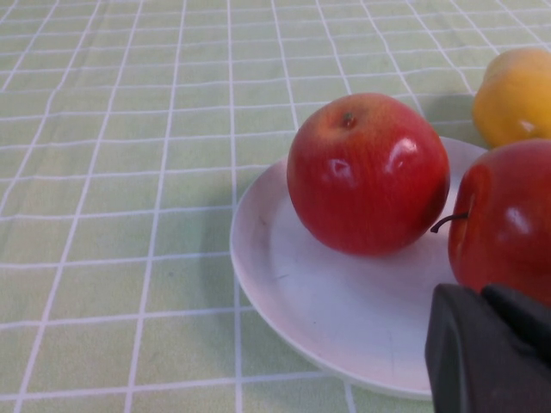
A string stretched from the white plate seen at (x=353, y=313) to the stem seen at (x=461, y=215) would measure 7.0 centimetres.
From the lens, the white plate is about 25.5 centimetres away.
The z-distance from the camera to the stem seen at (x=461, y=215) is 22.9 centimetres.
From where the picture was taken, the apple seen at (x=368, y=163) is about 22.7 centimetres away.
